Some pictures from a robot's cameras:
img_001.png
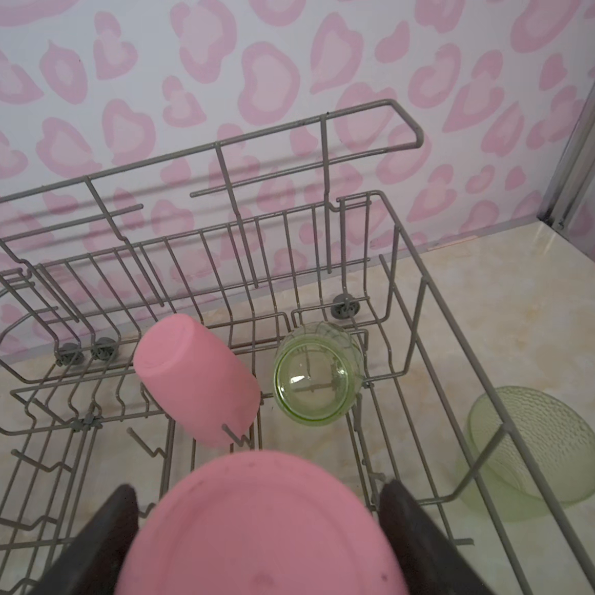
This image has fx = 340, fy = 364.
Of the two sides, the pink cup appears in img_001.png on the left.
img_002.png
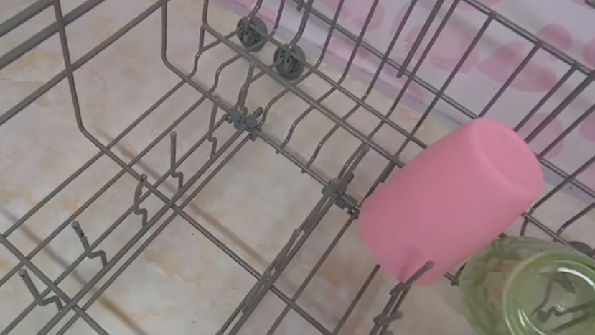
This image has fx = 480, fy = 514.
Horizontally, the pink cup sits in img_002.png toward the right.
